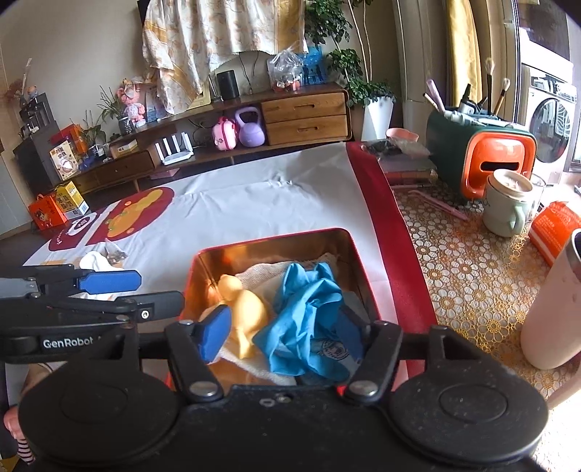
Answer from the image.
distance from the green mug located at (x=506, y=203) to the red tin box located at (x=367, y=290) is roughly 9.8 inches
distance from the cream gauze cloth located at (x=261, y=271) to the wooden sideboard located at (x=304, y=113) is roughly 53.7 inches
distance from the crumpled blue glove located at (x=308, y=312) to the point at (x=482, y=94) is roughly 59.1 inches
